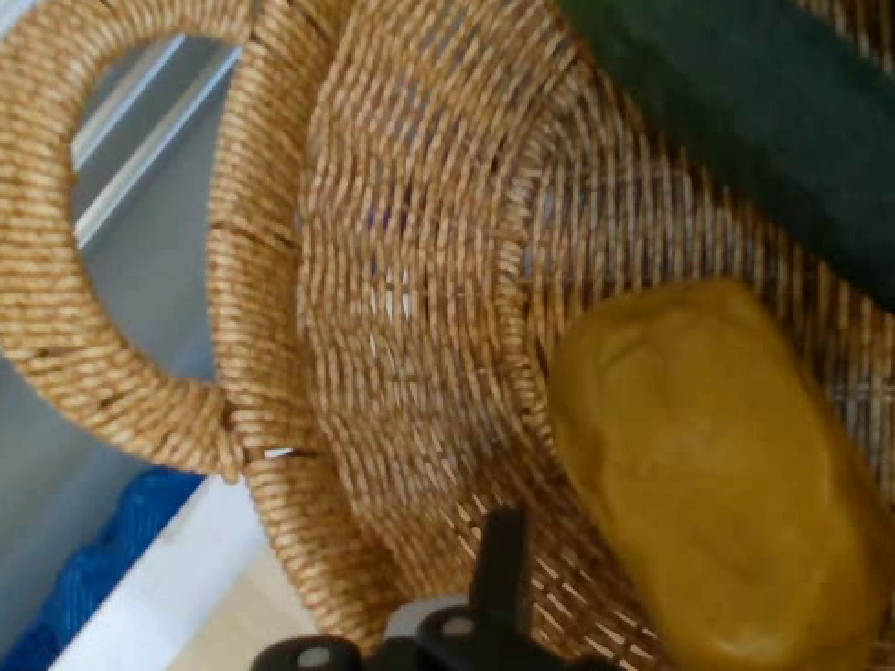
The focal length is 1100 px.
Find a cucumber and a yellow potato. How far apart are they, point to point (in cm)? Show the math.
Cucumber: at (859, 185), depth: about 22.2 cm
Yellow potato: at (722, 485), depth: about 21.5 cm
Gap in the image plane: about 6.6 cm
Depth gap = 22.2 - 21.5 = 0.7 cm
Straight-line distance = sqrt(gap in the image plane^2 + depth gap^2) = sqrt(6.6^2 + 0.7^2) = 6.6 cm
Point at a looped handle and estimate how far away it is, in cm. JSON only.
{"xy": [28, 225], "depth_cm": 19.2}
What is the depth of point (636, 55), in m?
0.25
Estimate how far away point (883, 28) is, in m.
0.27
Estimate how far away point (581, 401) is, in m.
0.23
